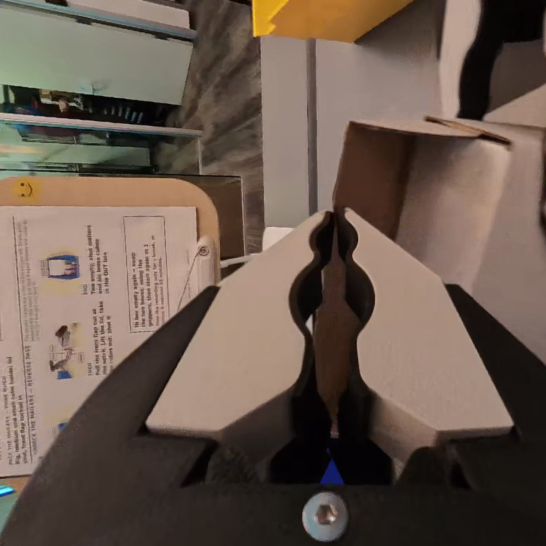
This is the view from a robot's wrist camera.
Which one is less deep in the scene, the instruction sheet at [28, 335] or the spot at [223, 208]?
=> instruction sheet at [28, 335]
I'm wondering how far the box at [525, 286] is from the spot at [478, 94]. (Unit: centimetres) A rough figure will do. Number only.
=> 9
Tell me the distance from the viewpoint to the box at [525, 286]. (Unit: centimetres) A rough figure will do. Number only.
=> 14
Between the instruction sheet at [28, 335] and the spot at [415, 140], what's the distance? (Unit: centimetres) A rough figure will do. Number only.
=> 44
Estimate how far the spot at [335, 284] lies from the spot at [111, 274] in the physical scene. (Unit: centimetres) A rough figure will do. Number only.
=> 34
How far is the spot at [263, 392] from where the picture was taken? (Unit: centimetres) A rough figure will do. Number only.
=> 7
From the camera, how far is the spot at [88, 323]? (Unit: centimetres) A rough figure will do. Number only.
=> 45
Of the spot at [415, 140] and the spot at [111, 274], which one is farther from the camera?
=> spot at [111, 274]
